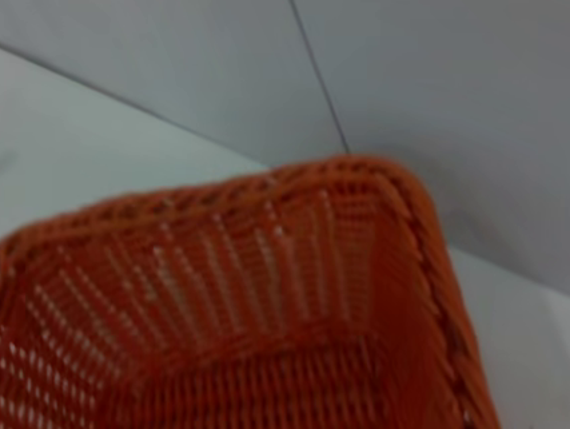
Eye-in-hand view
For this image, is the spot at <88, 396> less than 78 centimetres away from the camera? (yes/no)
yes

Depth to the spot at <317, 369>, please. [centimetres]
about 43.8 centimetres

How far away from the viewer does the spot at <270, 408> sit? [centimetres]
about 43.2 centimetres

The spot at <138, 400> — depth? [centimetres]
about 46.0 centimetres

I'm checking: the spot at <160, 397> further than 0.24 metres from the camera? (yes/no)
yes

